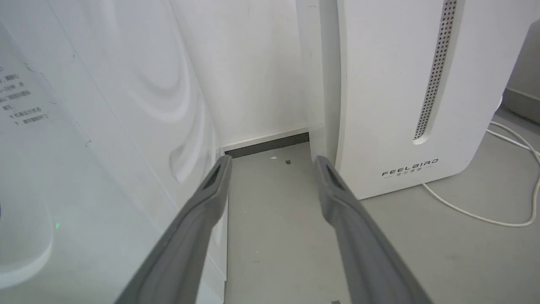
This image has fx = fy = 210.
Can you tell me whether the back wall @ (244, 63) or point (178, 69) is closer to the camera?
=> point (178, 69)
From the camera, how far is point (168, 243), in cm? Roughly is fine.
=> approx. 6 cm
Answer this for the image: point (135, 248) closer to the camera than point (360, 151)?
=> yes
